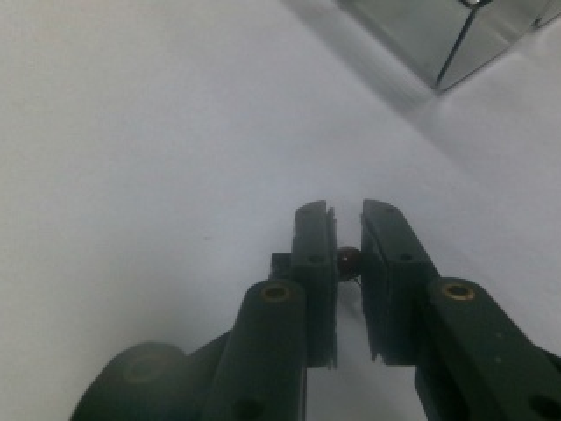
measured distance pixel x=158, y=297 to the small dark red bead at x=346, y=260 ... 0.06 m.
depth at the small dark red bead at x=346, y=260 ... 0.10 m.
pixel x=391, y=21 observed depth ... 0.13 m.
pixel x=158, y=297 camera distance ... 0.12 m.
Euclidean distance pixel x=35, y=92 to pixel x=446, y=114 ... 0.16 m.
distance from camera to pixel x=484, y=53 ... 0.14 m.
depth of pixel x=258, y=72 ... 0.15 m.
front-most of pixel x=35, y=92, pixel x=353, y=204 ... Pixel x=353, y=204.
